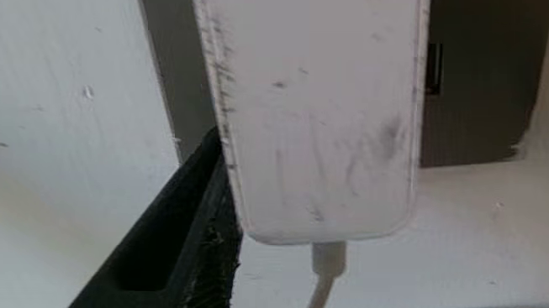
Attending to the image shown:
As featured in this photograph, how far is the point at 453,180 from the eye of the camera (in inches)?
5.86

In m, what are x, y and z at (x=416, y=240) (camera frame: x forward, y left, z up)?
(0.165, -0.044, -0.027)

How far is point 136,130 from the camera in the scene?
137 mm

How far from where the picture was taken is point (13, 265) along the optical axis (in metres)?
0.167

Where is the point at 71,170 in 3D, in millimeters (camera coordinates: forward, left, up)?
(146, 49, -4)

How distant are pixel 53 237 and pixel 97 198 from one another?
0.066 feet

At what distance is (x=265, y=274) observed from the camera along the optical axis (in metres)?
0.182

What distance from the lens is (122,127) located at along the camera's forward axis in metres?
0.137

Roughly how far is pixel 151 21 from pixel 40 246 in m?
0.081

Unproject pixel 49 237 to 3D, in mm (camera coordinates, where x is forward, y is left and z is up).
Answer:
(159, 59, -22)

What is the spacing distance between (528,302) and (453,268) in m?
0.035

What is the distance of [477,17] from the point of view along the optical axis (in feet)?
0.343

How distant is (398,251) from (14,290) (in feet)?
0.370

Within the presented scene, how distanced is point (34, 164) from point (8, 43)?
3.2 centimetres

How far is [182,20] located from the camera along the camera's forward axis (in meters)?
0.112

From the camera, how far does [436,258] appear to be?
0.557ft

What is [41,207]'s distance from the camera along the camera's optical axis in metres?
0.154
